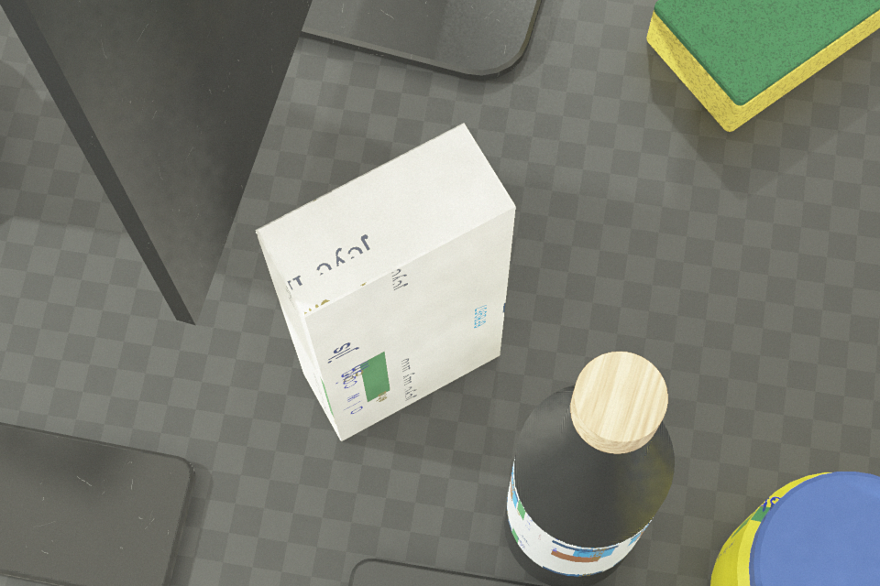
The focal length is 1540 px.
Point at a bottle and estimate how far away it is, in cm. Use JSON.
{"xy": [589, 472], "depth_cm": 53.6}
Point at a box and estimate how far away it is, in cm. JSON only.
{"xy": [395, 279], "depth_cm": 55.8}
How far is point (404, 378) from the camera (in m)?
0.685
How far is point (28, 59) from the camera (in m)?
0.791
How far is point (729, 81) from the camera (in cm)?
74.4
